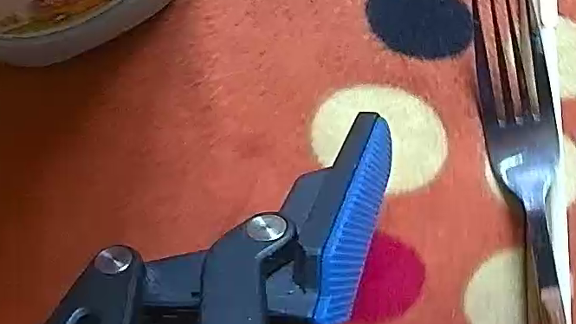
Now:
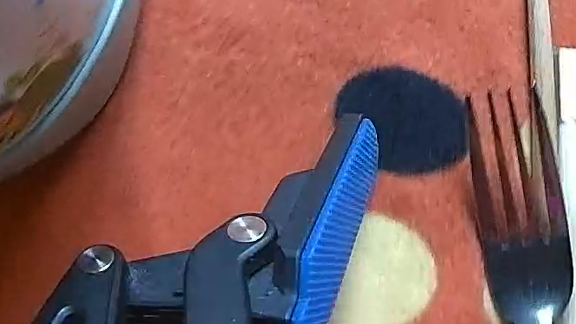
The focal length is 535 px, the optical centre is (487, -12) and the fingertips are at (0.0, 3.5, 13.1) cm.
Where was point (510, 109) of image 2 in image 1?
[503, 14]
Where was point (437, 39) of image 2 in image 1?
out of view
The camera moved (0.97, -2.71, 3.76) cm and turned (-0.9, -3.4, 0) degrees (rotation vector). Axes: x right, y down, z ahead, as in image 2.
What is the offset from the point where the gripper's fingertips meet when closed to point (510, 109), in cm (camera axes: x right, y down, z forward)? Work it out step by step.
In image 1: (503, 14)
Lens distortion: small
With the camera's turn undone = (503, 14) rotated by (0.9, 3.4, 0) degrees = (535, 6)
Parallax in y = 6 - 109 = -103 px
Pixels from centre = 6 - (-12) = 18 px
Depth = (focal length * move down - pixels from centre * move ahead) / parallax = (535 * (-2.71) - 18 * 3.76) / (-103) = (-1449.85 - 67.68) / (-103) = -1517.53 / (-103) = 14.7 cm
Right of the camera = (x - centre x) * depth / focal length = (510 - 487) * 14.7 / 535 = 0.6 cm
Down from the camera = (y - centre y) * depth / focal length = (109 - (-12)) * 14.7 / 535 = 3.3 cm
From the fingertips = (right, down, depth) - fingertips = (0.6, 3.3, 14.7) - (0.0, 3.5, 13.1) = (0.6, -0.2, 1.6) cm
Between the fingers? no
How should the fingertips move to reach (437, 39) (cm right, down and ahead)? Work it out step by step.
In image 1: out of view, so can't triangulate
Depth: about 14.1 cm
Right of the camera = (x - centre x) * depth / focal length = (437 - 487) * 14.1 / 535 = -1.3 cm
Down from the camera = (y - centre y) * depth / focal length = (39 - (-12)) * 14.1 / 535 = 1.3 cm
From the fingertips = (right, down, depth) - fingertips = (-1.3, 1.3, 14.1) - (0.0, 3.5, 13.1) = (-1.3, -2.2, 1.0) cm
Between the fingers? no
